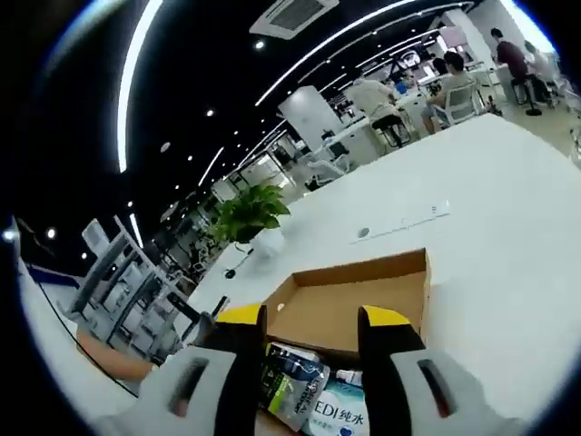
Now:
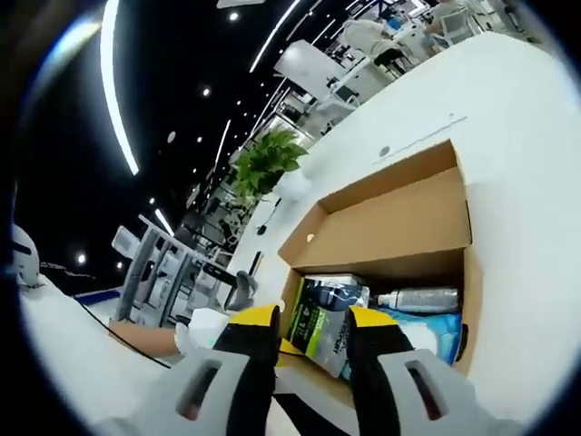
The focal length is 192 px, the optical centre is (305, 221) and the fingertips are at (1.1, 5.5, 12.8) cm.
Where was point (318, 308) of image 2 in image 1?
[282, 373]
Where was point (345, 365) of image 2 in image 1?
[304, 423]
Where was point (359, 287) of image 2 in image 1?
[320, 364]
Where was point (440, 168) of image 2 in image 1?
[411, 271]
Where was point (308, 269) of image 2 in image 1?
[275, 337]
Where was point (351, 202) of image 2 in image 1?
[324, 282]
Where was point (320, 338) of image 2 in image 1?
[282, 398]
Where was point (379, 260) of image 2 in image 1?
[341, 350]
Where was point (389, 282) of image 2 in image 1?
[348, 362]
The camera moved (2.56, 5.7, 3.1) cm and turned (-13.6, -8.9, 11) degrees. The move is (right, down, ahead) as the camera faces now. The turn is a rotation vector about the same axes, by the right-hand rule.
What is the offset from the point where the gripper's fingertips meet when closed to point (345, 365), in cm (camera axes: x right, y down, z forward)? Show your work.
Same point in image 1: (304, 423)
Lens distortion: too large to triangulate
Estimated depth ≈ 16.8 cm
Right of the camera ≈ 4.5 cm
Down from the camera ≈ 16.2 cm
From the fingertips = (right, down, depth) − fingertips = (4.5, 16.2, 16.8) − (1.1, 5.5, 12.8) = (3.4, 10.7, 4.0) cm
Between the fingers? no
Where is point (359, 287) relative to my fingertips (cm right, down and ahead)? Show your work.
Same point in image 1: (320, 364)
Lens distortion: too large to triangulate
Estimated depth ≈ 21.8 cm
Right of the camera ≈ 6.5 cm
Down from the camera ≈ 8.0 cm
From the fingertips = (right, down, depth) − fingertips = (6.5, 8.0, 21.8) − (1.1, 5.5, 12.8) = (5.4, 2.5, 9.0) cm
Between the fingers? no
